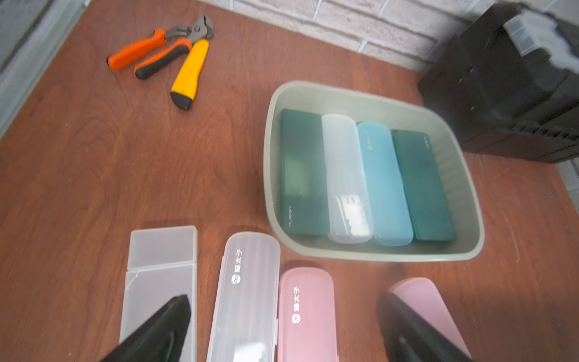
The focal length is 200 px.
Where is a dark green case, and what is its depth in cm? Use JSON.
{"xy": [433, 227], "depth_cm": 33.3}
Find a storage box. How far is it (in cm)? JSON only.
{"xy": [300, 96], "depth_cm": 34.5}
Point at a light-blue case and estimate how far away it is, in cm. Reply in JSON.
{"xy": [390, 215], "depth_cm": 33.3}
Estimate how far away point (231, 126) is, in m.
0.344
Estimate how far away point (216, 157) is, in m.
0.320
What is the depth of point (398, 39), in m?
0.487
